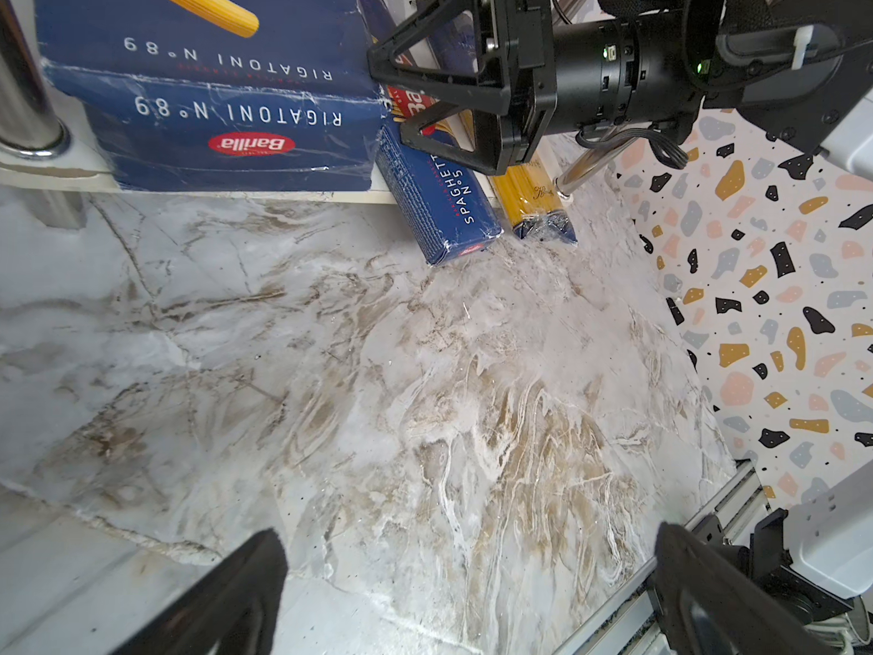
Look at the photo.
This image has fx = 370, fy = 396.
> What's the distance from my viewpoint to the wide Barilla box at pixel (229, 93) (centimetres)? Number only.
16.9
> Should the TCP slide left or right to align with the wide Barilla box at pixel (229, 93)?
left
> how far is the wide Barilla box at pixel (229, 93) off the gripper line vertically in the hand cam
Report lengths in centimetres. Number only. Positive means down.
-10.3
